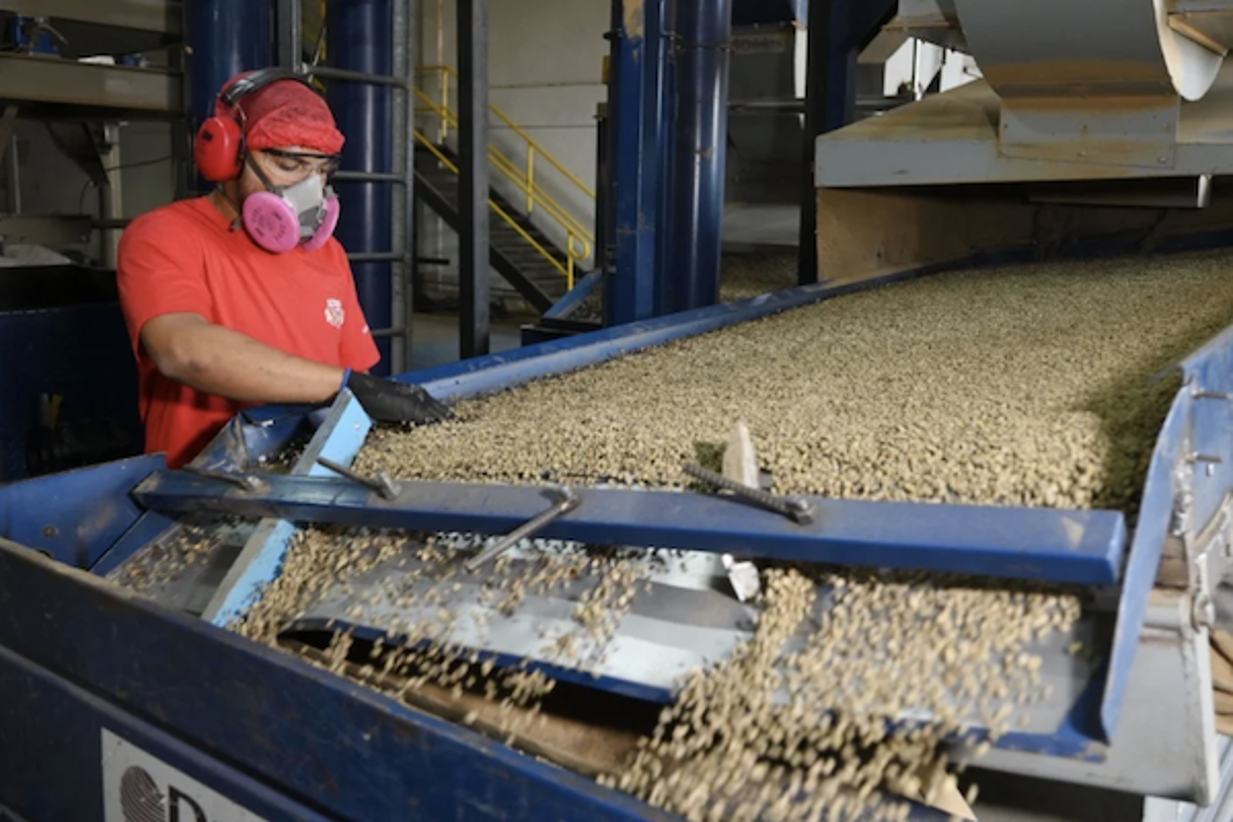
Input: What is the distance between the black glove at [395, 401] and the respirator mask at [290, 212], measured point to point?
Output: ~0.47 m
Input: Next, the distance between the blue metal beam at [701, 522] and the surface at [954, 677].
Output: ~0.34 m
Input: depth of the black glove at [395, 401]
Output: ~2.60 m
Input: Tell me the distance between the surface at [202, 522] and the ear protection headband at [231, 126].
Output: ~0.74 m
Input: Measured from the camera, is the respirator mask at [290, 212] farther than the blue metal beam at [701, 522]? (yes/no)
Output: yes
